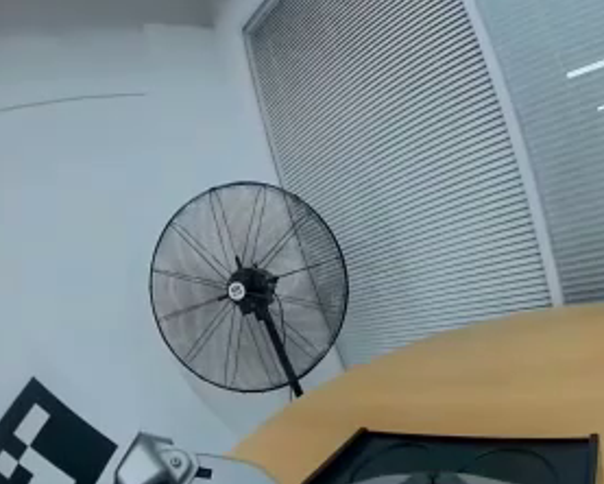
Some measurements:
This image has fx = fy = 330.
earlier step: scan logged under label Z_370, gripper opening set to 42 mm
Q: How far into the scene is the point at (537,352), counting from the camera, in cm? Just the number.
A: 43.6
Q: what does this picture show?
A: a tilted view of a room with a large round black fan by a white wall, windows with closed blinds, and a curved wooden surface with a black object on it.
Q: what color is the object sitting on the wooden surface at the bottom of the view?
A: black
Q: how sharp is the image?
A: a bit soft and grainy
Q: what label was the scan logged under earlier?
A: Z_370
